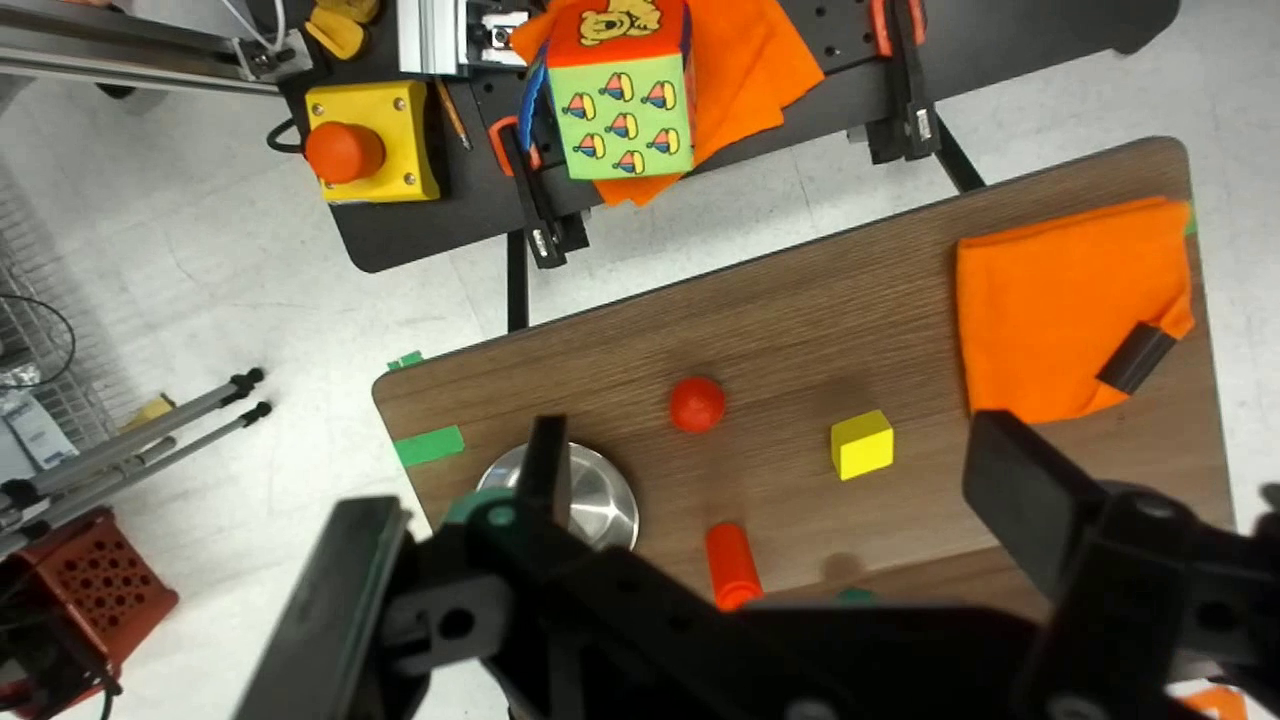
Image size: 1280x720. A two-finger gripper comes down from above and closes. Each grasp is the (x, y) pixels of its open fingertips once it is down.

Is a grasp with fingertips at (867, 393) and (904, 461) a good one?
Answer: Yes

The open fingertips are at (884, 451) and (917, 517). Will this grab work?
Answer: No

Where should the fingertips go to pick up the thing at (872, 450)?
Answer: [[837, 403], [875, 477]]

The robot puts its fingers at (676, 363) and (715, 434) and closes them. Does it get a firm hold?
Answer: Yes

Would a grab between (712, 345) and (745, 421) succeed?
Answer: No

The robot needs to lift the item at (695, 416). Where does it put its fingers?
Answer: [[658, 398], [735, 400]]

